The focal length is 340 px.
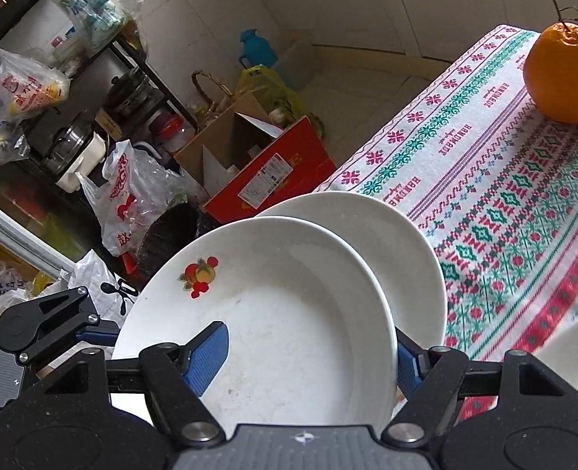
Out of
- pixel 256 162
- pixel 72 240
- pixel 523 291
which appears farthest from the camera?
pixel 72 240

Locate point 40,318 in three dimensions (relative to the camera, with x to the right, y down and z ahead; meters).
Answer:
(-0.183, 0.058, 0.203)

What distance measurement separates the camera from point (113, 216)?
1.13 m

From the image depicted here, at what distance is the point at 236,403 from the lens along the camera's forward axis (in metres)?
0.16

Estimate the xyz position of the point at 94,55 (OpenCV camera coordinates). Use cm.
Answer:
(-66.9, -61.6, 94.2)

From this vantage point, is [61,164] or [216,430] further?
[61,164]

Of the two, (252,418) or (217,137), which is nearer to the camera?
(252,418)

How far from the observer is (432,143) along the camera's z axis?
0.849 ft

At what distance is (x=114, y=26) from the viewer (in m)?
0.86

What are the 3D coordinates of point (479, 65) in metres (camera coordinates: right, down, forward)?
(0.186, -0.172, 0.280)

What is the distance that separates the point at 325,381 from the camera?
141 millimetres

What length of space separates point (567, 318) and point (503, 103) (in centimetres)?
19.3

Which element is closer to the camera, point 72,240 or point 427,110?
point 427,110

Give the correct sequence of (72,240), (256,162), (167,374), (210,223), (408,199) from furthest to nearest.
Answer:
1. (72,240)
2. (210,223)
3. (256,162)
4. (408,199)
5. (167,374)

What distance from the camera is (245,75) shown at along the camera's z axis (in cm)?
112.8

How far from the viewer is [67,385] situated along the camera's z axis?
0.229 feet

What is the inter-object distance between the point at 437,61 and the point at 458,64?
0.94 metres

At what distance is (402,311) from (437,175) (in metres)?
0.13

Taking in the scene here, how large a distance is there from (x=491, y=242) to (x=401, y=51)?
3.990 feet

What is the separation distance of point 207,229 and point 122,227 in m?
0.47

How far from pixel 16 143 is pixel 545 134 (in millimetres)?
1326

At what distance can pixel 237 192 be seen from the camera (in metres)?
0.77

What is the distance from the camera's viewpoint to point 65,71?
0.90 meters
